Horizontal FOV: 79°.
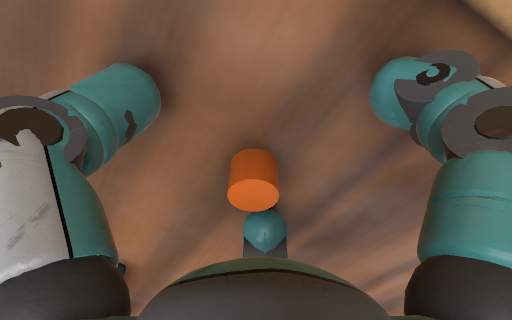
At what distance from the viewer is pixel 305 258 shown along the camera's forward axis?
206 millimetres

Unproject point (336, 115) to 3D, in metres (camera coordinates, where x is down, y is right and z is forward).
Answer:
(-0.018, 0.032, 0.125)

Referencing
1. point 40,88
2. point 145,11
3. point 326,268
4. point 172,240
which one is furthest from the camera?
point 326,268

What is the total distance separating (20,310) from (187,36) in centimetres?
8.5

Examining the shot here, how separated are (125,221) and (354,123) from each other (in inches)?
5.35

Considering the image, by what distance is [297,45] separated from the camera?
0.10 meters

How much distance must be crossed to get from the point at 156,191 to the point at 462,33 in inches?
5.64

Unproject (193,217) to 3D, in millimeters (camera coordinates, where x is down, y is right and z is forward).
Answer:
(32, -35, 176)

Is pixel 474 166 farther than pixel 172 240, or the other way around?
pixel 172 240

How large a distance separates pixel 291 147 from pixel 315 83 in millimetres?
32

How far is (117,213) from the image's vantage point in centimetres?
17.4

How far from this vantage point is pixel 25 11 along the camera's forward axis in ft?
0.32

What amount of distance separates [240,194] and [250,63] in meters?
0.05

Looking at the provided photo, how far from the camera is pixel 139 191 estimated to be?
160 millimetres

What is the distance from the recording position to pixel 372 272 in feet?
0.72

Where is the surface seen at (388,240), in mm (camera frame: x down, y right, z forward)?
(49, 80, 189)

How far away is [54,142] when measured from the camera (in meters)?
0.07

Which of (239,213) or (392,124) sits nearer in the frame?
(392,124)

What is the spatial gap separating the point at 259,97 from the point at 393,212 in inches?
4.04

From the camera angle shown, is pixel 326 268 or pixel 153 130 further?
pixel 326 268

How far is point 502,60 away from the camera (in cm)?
10.7

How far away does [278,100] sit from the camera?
0.12m

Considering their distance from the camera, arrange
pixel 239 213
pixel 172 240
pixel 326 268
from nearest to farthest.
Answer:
1. pixel 239 213
2. pixel 172 240
3. pixel 326 268
